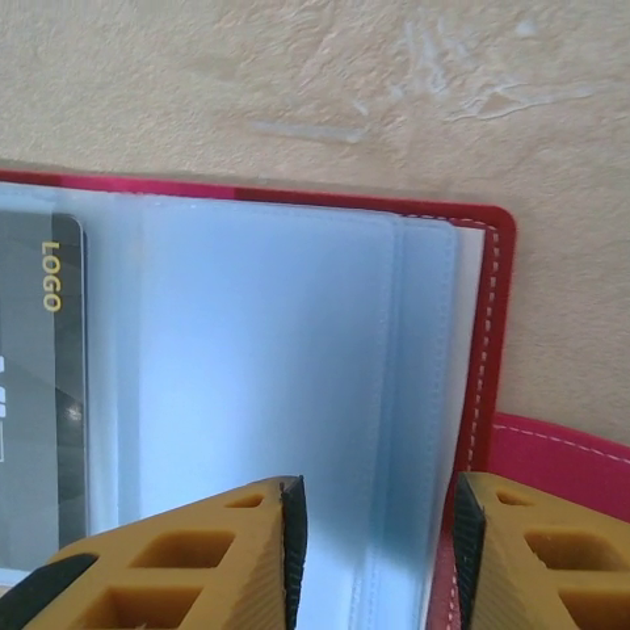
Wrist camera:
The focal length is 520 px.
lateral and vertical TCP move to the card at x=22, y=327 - 8.0 cm left; 1.8 cm up
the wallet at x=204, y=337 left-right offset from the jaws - 3.8 cm left
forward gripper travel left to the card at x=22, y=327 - 3.1 cm
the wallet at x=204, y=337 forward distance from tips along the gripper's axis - 2.7 cm
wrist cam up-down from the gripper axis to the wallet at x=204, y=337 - 1.8 cm up
